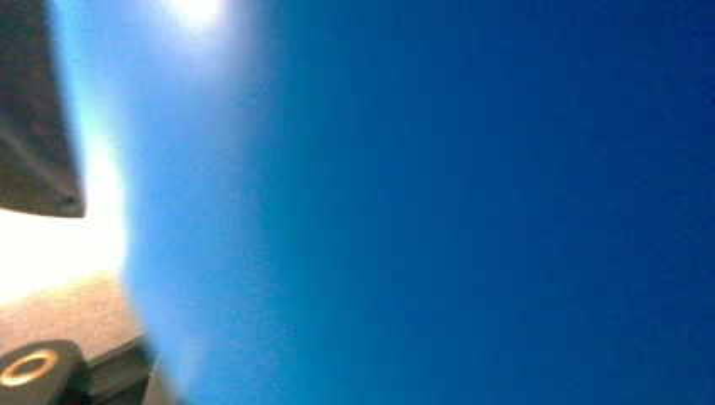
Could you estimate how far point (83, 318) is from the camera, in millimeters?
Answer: 305 millimeters.
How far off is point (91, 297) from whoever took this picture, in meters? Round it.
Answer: 0.32 meters.
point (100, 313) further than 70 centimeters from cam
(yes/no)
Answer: No.
